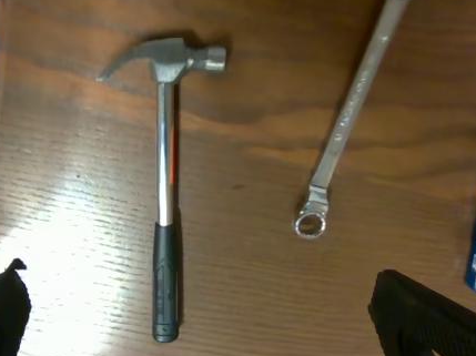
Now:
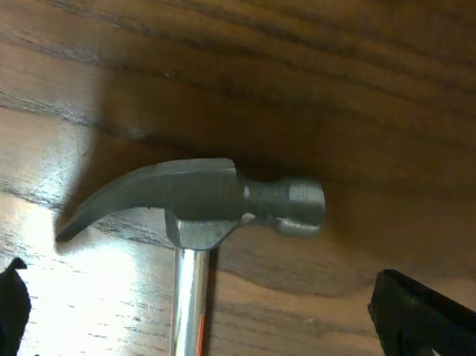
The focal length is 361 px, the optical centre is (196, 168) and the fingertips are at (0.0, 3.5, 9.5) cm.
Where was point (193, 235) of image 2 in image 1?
[164, 73]
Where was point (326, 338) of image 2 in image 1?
[244, 150]
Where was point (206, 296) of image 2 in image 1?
[174, 114]
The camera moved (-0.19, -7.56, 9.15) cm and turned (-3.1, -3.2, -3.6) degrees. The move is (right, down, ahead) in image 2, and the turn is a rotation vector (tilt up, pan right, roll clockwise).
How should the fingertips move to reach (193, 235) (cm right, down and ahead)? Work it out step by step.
In image 1: (164, 73)
Lens distortion: small
With the camera's turn undone = (164, 73) rotated by (3.1, 3.2, 3.6) degrees = (191, 51)
Disparity in y = 51 - 235 = -184 px
Pixels from centre = 51 - 168 = -117 px
Depth = (focal length * move down - pixels from centre * move ahead) / disparity = (361 * (-7.56) - (-117) * 9.15) / (-184) = (-2729.16 - (-1070.55)) / (-184) = -1658.61 / (-184) = 9.0 cm
Right of the camera = (x - centre x) * depth / focal length = (193 - 196) * 9.0 / 361 = -0.1 cm
Down from the camera = (y - centre y) * depth / focal length = (235 - 168) * 9.0 / 361 = 1.7 cm
Offset = (right, down, depth) - fingertips = (-0.1, 1.7, 9.0) - (0.0, 3.5, 9.5) = (-0.1, -1.8, -0.5) cm
Would the fingertips close on that exact spot? no
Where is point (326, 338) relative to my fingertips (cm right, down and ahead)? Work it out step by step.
In image 1: (244, 150)
Lens distortion: small
With the camera's turn undone = (244, 150) rotated by (3.1, 3.2, 3.6) degrees = (267, 134)
Disparity in y = 134 - 338 = -204 px
Pixels from centre = 134 - 168 = -34 px
Depth = (focal length * move down - pixels from centre * move ahead) / disparity = (361 * (-7.56) - (-34) * 9.15) / (-204) = (-2729.16 - (-311.1)) / (-204) = -2418.06 / (-204) = 11.9 cm
Right of the camera = (x - centre x) * depth / focal length = (326 - 196) * 11.9 / 361 = 4.3 cm
Down from the camera = (y - centre y) * depth / focal length = (338 - 168) * 11.9 / 361 = 5.6 cm
Offset = (right, down, depth) - fingertips = (4.3, 5.6, 11.9) - (0.0, 3.5, 9.5) = (4.3, 2.1, 2.4) cm
Would the fingertips close on that exact spot? no
